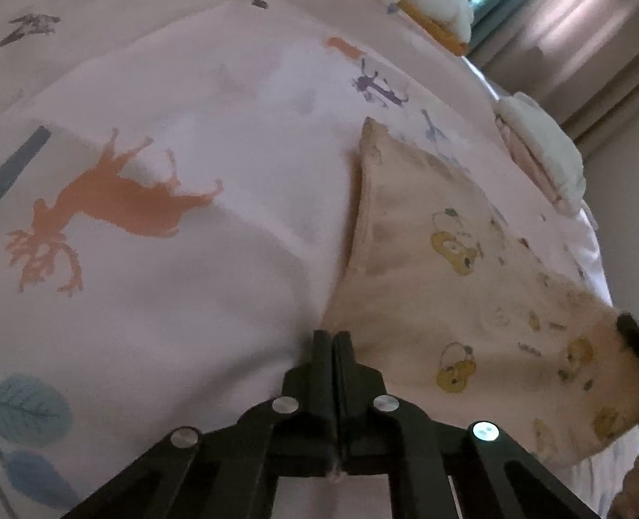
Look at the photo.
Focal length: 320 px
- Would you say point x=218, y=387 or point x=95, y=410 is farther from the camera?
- point x=218, y=387
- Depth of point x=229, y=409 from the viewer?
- approx. 3.4 in
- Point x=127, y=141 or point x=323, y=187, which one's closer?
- point x=127, y=141
